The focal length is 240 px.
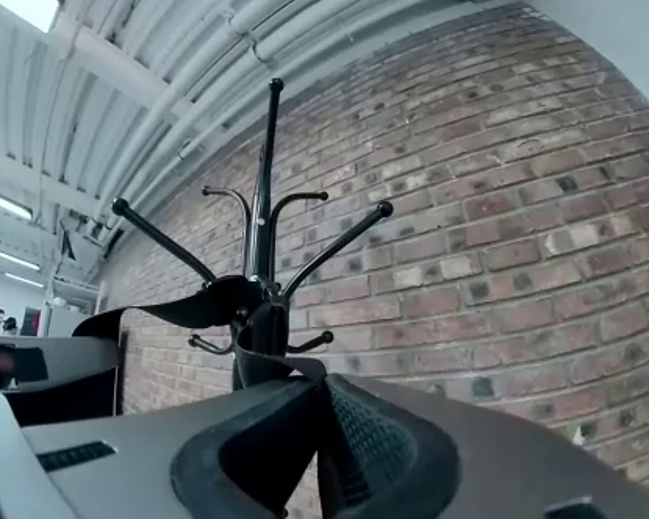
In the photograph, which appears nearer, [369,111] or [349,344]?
[349,344]

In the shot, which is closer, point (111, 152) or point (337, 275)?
point (337, 275)

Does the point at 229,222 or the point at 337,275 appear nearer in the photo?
the point at 337,275

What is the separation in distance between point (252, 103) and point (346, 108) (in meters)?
0.628

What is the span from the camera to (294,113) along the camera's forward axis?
990mm

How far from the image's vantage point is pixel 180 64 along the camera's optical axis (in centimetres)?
108.2

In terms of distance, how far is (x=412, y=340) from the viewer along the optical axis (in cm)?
44.9

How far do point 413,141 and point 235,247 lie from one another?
715mm

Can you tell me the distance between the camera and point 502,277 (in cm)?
39.1

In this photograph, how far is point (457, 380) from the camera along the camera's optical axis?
379 millimetres

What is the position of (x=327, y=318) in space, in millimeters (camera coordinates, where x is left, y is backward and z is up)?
(-8, -568, -144)

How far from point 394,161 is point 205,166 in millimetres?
1295

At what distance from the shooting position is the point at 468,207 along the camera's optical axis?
46.6cm

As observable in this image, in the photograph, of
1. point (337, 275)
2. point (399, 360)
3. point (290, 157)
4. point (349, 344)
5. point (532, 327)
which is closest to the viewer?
point (532, 327)

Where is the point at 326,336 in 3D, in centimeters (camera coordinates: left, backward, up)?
(-0.3, -34.2, -11.5)

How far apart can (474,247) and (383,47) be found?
1.010 m

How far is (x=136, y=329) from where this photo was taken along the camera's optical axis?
4.111 feet

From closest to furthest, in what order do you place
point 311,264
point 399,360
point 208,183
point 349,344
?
point 311,264
point 399,360
point 349,344
point 208,183

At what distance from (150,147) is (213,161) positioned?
2.732 ft

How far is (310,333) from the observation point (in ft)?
1.898

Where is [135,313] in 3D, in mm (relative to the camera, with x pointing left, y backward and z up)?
(1299, -1342, -377)

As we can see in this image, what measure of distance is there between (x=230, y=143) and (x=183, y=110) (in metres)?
0.449

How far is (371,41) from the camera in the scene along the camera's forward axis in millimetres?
855
